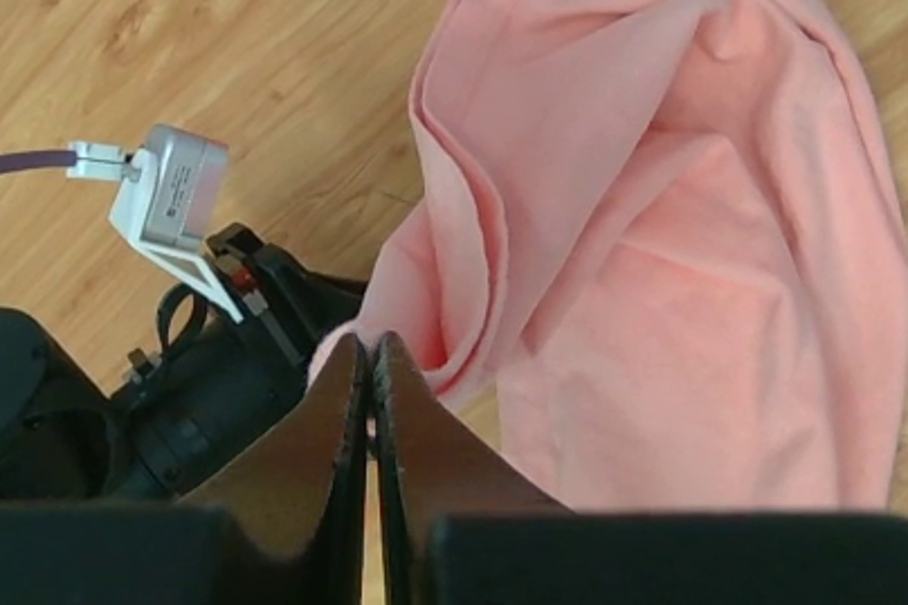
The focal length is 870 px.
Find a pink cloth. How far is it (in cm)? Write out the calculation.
Location: (655, 246)
Endpoints: (411, 96), (900, 215)
Apparent span = √((900 - 411)² + (215 - 96)²) = 503 px
True span ≈ 21.2 cm
Distance from the camera = focal length · true span / apparent span = 870 · 21.2 / 503 = 36.7 cm
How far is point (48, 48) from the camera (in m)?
0.570
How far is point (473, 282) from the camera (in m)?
0.328
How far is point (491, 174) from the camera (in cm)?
38.1
